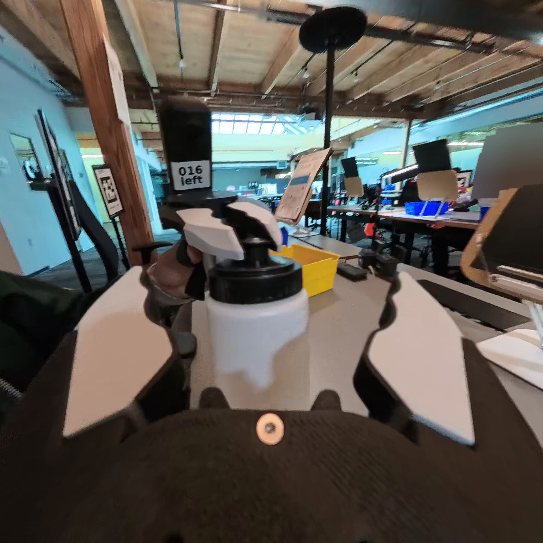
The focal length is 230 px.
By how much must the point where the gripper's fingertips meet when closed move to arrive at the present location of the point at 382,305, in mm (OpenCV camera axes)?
(277, 93, 423)

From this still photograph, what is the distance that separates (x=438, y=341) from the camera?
7.7 cm

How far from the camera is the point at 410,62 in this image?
174.93 inches

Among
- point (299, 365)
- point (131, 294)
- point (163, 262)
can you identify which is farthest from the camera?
point (163, 262)

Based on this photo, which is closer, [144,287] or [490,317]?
[144,287]

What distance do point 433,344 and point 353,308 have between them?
51.2cm

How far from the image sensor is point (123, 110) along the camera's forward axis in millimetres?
1549

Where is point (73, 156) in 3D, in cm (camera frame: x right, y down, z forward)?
(-419.5, -242.5, 481.7)

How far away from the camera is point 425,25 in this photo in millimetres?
3599

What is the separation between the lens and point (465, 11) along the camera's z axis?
2126mm

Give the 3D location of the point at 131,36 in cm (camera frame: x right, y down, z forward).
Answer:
(-200.4, -336.3, 325.8)

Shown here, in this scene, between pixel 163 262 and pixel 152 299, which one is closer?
pixel 152 299

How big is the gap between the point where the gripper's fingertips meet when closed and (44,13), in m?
5.514

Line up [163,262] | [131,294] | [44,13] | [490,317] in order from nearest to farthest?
1. [131,294]
2. [163,262]
3. [490,317]
4. [44,13]

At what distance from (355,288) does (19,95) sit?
5670 millimetres

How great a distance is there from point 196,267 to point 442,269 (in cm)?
261.4

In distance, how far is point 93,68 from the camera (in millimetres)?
1379

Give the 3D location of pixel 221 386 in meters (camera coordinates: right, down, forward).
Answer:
(-0.039, 0.089, 0.177)

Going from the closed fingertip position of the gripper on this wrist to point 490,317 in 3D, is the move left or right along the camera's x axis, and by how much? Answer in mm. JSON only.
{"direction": "right", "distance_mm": 480}

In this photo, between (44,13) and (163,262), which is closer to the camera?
(163,262)

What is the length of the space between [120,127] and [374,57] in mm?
5490

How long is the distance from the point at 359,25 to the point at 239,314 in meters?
1.987

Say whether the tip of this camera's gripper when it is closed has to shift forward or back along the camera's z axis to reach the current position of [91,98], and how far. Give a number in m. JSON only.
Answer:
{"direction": "forward", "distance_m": 1.278}

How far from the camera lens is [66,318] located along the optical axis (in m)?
0.355

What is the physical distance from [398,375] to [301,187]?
1.401m

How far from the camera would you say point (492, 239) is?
370 millimetres

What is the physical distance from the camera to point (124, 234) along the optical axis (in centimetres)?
170.4
